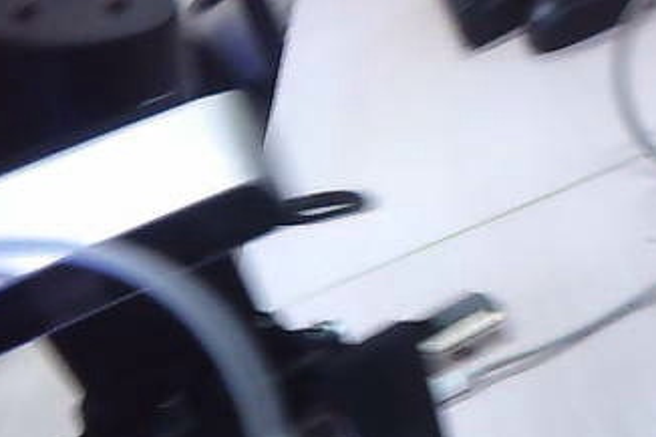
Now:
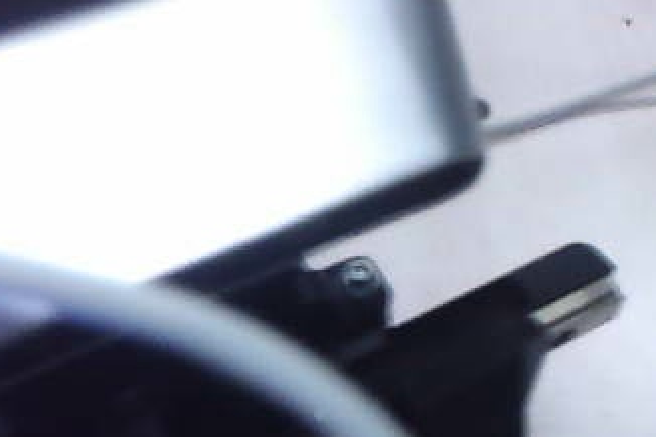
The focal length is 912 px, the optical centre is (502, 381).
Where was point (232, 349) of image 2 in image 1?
moved
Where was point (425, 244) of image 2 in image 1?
[531, 423]
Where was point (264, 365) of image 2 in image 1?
moved
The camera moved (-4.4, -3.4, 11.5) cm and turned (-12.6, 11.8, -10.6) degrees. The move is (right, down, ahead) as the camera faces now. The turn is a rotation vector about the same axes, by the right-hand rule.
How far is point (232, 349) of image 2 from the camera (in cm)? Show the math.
In image 1: it moved, so can't triangulate
Estimated depth ≈ 7.3 cm
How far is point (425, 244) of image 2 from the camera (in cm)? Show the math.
In image 1: (531, 423)
Lens distortion: small
Corrected for the turn = (531, 423) rotated by (12.6, -11.8, 10.6) degrees = (351, 207)
Shift in x = 351 - 425 = -74 px
Pixels from centre = 351 - 502 = -151 px
Depth = (focal length · move right - pixels from centre · move ahead) / shift = (912 · (-4.4) - (-151) · 11.5) / (-74) = (-4012.8 - (-1736.5)) / (-74) = -2276.3 / (-74) = 30.8 cm
